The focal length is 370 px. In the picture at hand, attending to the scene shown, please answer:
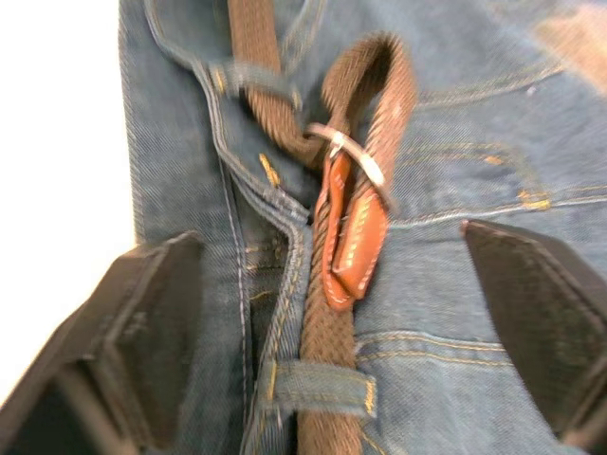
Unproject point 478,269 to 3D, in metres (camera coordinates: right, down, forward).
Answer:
(0.045, 0.012, 0.094)

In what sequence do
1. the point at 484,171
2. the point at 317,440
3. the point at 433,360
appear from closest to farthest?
the point at 317,440 < the point at 433,360 < the point at 484,171

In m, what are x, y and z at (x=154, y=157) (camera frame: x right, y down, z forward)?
(-0.060, -0.026, 0.149)

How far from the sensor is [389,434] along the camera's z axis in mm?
115

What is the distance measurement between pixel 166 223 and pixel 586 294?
0.409 ft

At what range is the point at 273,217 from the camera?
0.116 m

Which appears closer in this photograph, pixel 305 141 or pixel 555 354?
pixel 555 354

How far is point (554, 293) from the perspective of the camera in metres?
0.066

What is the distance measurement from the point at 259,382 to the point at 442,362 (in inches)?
2.52

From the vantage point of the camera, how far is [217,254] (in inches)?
5.22

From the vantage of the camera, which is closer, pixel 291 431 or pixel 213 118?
pixel 291 431

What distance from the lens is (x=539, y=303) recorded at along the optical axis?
0.070m

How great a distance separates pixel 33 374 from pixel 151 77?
0.474 feet

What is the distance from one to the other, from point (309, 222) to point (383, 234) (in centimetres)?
2.6

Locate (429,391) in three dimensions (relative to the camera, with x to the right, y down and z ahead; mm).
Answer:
(41, 55, 120)

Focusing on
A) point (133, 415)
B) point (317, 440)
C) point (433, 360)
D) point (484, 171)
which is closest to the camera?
point (133, 415)

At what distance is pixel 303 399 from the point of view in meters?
0.096

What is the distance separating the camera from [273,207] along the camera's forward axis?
0.388ft

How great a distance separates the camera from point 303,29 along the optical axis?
0.188m

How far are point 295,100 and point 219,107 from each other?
0.118 ft

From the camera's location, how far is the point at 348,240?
11.5 centimetres

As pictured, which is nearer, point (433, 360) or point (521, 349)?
point (521, 349)

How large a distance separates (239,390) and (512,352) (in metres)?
0.079
